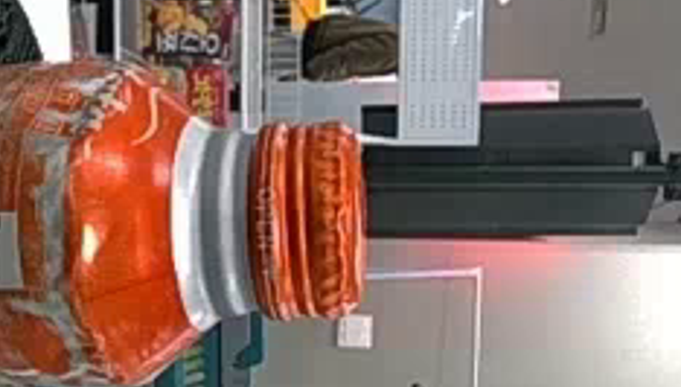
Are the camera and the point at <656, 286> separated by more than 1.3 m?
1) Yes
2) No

1)

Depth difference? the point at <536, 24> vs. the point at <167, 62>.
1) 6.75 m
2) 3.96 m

2)

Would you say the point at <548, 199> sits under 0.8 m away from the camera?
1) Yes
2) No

2)

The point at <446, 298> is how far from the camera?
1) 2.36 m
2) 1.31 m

1)

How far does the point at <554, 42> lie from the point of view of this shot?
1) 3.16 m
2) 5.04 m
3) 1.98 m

2)

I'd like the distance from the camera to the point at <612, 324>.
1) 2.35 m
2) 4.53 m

1)

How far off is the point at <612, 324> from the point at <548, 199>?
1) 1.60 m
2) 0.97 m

2)

